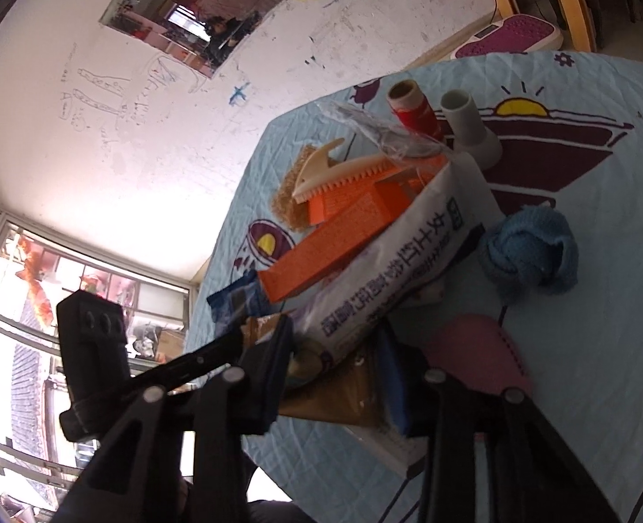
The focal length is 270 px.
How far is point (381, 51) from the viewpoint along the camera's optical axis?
1108 mm

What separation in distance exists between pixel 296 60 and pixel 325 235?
1.388 m

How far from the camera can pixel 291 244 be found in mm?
240

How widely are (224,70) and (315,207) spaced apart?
133.8 cm

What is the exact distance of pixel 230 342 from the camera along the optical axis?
0.627 ft

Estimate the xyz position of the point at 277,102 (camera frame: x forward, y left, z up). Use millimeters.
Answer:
(1269, 243, 849)

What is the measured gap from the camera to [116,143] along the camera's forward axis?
114.4 cm

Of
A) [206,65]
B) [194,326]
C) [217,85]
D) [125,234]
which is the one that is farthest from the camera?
[125,234]

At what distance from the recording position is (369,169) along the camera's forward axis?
0.505ft

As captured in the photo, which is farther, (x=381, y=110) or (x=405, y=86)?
(x=381, y=110)

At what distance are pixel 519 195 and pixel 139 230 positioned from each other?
2.141 metres

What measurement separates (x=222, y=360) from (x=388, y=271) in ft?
0.480

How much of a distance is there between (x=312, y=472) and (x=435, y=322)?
0.443 feet

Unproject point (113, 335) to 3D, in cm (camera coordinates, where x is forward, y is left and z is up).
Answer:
(18.6, 18.9, -6.6)

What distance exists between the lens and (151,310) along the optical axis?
207.9 cm

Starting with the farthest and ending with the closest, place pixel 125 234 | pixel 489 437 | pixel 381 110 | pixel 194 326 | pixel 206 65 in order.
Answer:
pixel 125 234, pixel 206 65, pixel 194 326, pixel 381 110, pixel 489 437

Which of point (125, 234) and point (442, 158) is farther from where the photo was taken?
point (125, 234)

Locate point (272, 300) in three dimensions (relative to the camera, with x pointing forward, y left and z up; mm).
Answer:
(161, 30, -24)

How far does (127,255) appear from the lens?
1821 millimetres

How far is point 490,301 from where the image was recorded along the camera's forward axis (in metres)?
0.116

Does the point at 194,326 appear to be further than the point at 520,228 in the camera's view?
Yes

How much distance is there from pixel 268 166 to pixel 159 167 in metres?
1.460

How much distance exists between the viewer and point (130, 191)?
142.0cm
